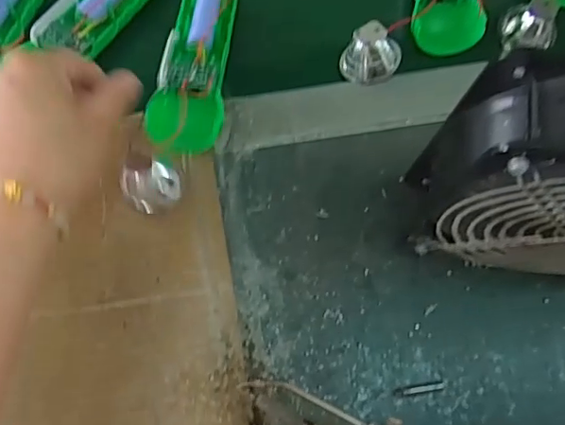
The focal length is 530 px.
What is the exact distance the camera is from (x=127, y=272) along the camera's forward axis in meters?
0.34

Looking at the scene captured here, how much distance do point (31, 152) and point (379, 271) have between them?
22.8cm

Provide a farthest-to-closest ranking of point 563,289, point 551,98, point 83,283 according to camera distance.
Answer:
point 563,289 > point 83,283 > point 551,98

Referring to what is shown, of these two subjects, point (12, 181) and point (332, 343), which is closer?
point (12, 181)

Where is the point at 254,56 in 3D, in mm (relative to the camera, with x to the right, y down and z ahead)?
(-29, -138, 486)

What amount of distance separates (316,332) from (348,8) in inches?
10.81

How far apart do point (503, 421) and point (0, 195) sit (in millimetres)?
315

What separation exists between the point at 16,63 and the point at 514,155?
22.9 cm

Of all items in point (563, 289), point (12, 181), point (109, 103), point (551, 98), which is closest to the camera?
point (12, 181)

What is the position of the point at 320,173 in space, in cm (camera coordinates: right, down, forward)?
(2.4, -2.6, 37.9)

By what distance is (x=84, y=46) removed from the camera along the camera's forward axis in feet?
1.22

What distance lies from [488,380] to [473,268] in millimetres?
72

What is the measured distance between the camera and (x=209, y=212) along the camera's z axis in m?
0.35

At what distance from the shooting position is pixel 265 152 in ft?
1.25

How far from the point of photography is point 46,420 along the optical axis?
0.976ft

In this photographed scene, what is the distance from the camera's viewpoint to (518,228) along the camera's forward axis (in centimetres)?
30.4

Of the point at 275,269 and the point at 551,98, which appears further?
the point at 275,269

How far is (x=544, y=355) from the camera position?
351mm

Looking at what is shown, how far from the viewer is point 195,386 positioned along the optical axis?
0.32 meters

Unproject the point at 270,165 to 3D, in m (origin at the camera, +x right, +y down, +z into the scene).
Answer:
(-0.011, -0.032, 0.378)

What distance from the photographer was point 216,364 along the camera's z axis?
323mm

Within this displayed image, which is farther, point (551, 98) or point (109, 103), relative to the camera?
point (109, 103)

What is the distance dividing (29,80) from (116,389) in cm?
18.5
